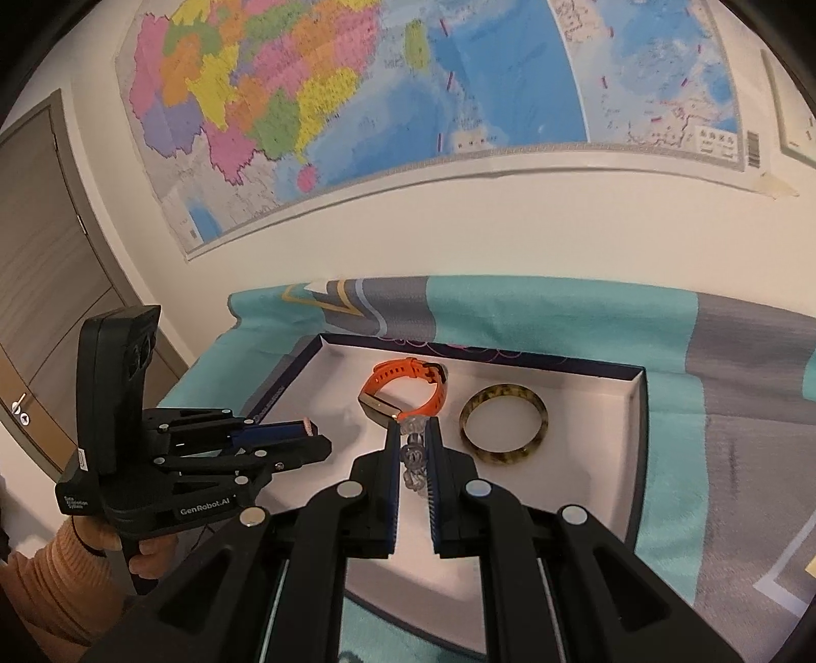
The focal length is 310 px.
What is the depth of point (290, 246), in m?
0.38
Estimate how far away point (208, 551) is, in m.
0.05
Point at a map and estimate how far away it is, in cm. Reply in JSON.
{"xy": [259, 106], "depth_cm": 23.7}
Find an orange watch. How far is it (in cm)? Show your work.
Location: (378, 410)
Opposite edges: (358, 401), (446, 380)
Span in the image = √((446 − 358)² + (401 − 380)²) = 90 px
Actual span ≈ 6.8 cm
Distance = focal length × actual span / span in the image = 310 × 6.8 / 90 = 23.4 cm
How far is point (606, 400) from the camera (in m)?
0.19
